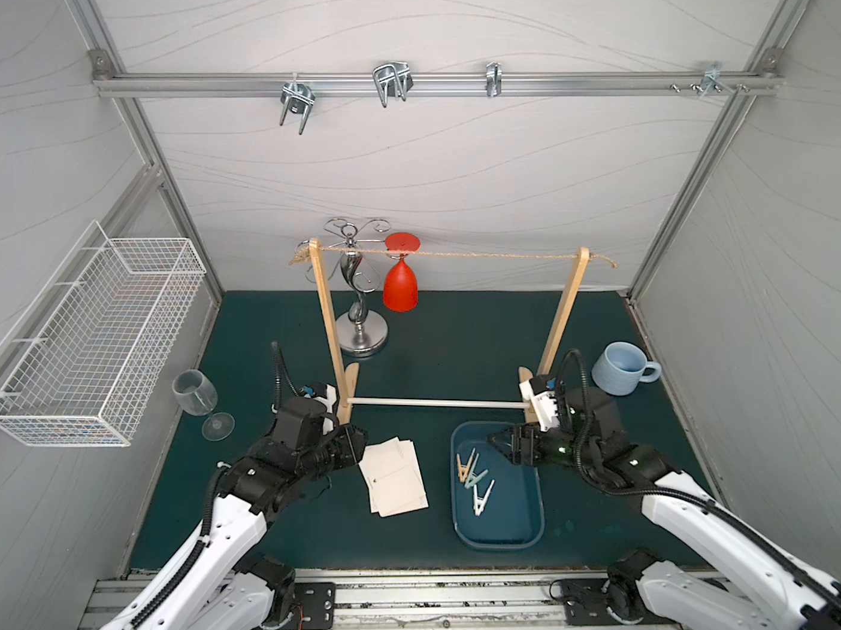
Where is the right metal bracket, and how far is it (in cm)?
(711, 82), 79.3 cm
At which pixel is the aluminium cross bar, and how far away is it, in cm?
(389, 79), 78.5 cm
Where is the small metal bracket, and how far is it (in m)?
(493, 83), 0.800 m
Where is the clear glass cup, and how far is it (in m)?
(196, 395), 0.882 m
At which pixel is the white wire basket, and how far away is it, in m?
(109, 320), 0.751 m
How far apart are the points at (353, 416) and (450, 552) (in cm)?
35.0
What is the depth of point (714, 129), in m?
0.917
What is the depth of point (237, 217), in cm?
105.3
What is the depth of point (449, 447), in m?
0.875
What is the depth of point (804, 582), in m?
0.431
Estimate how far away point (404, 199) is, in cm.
102.9
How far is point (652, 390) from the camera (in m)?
1.030
